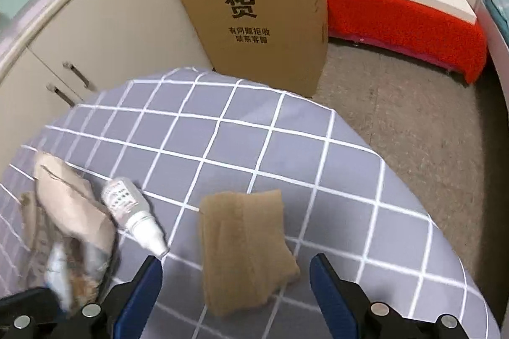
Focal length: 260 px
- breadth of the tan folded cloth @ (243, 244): 4.6 centimetres
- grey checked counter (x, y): (277, 152)
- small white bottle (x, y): (134, 215)
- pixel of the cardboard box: (256, 9)
